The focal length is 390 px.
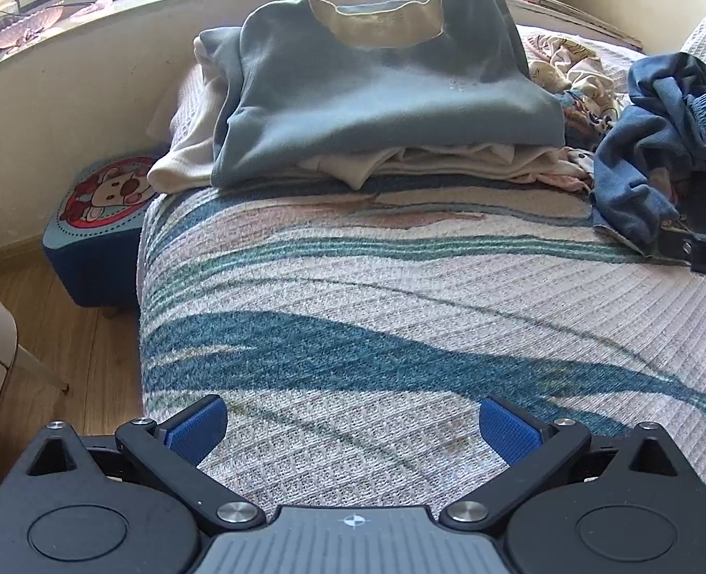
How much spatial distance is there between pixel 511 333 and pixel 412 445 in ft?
0.292

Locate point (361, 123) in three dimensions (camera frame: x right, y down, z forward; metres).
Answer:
(0.006, -0.114, 0.255)

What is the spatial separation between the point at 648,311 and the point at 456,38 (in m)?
0.281

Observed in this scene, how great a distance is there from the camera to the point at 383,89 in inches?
11.17

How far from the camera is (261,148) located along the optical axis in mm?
257

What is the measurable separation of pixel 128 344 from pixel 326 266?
22.64 inches

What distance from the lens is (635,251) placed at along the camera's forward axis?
26.9 centimetres

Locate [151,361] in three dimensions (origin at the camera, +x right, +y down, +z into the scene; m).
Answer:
(-0.120, 0.043, 0.208)

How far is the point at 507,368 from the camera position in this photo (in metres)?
0.194

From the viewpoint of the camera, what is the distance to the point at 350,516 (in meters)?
0.058

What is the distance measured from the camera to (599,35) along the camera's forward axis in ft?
2.048

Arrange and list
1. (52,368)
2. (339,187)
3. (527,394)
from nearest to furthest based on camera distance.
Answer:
(527,394)
(339,187)
(52,368)

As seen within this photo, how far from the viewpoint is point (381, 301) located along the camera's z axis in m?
0.206

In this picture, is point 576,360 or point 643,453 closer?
point 643,453

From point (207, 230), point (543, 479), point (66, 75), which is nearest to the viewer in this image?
point (543, 479)

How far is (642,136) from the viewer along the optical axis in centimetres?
28.7

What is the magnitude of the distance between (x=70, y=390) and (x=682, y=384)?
833 mm

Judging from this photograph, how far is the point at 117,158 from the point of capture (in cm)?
63.0

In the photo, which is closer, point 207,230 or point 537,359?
point 537,359

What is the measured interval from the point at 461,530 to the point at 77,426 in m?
0.699

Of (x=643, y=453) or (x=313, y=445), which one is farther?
(x=313, y=445)

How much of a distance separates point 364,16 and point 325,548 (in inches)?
15.21

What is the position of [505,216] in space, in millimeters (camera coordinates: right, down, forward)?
(111, -52, 268)
